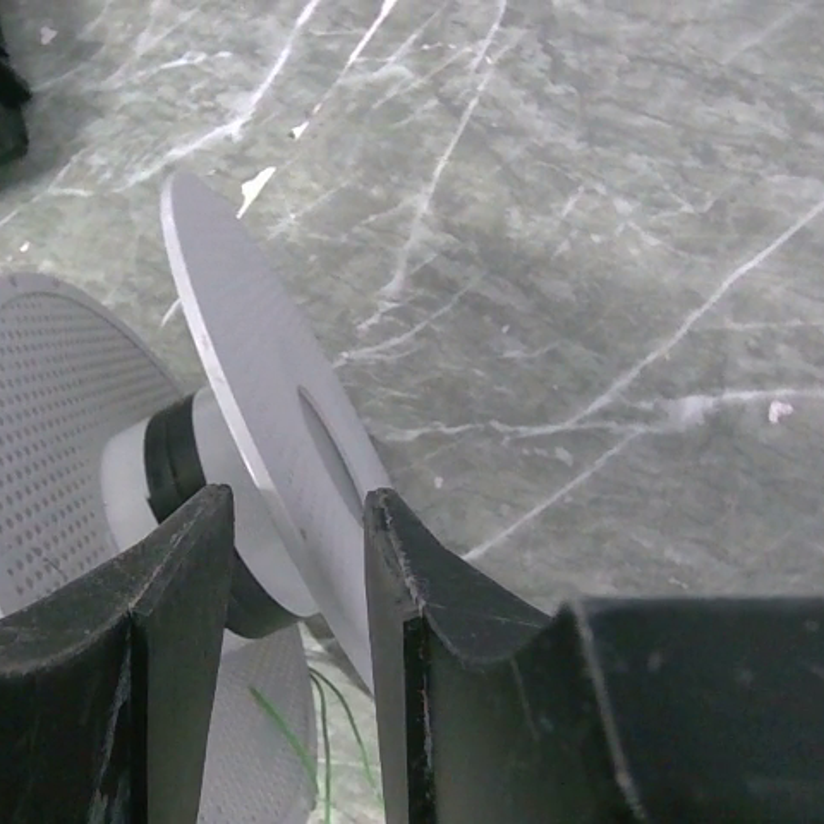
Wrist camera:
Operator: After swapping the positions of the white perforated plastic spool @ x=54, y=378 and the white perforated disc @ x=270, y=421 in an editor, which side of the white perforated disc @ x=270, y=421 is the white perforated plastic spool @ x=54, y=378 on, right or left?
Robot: right
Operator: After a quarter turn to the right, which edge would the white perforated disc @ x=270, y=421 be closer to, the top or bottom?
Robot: top
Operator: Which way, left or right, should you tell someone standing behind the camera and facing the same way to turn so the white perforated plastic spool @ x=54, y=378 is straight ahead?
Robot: left
